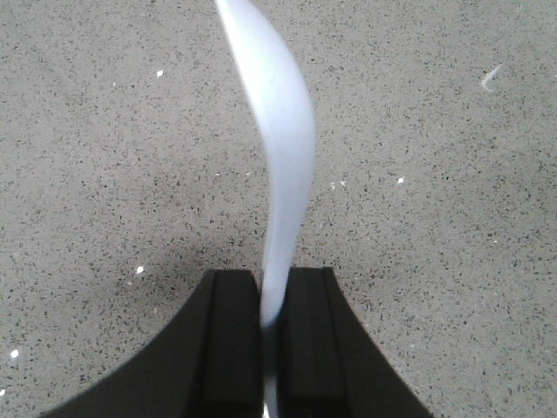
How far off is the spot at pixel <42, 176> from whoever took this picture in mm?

322 mm

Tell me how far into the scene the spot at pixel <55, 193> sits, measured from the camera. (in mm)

319 mm

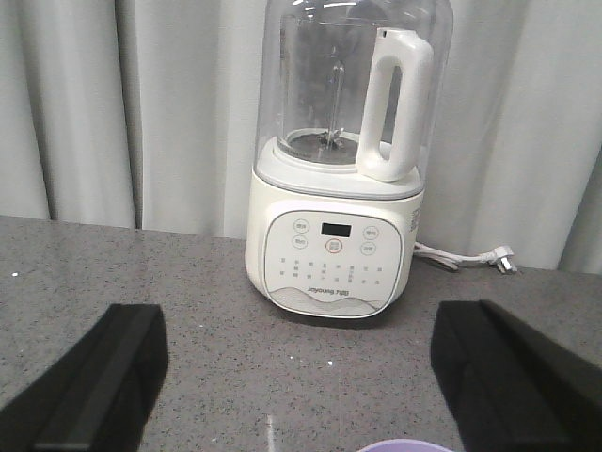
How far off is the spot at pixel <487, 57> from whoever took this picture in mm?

612 mm

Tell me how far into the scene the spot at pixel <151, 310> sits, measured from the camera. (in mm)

101 mm

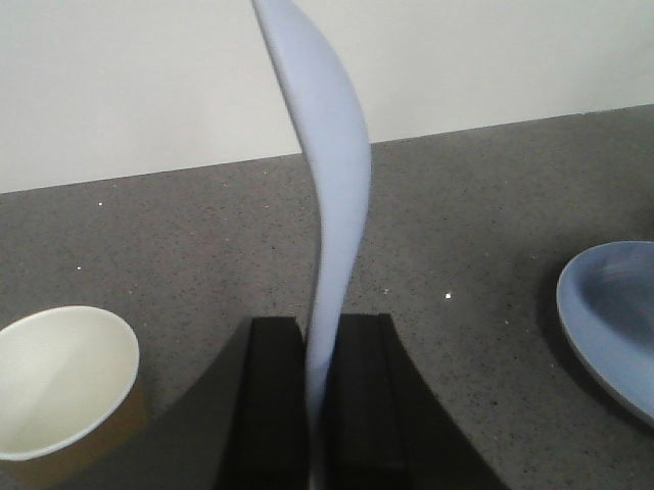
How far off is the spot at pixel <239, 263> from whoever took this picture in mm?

510 mm

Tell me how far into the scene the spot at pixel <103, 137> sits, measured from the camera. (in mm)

592 mm

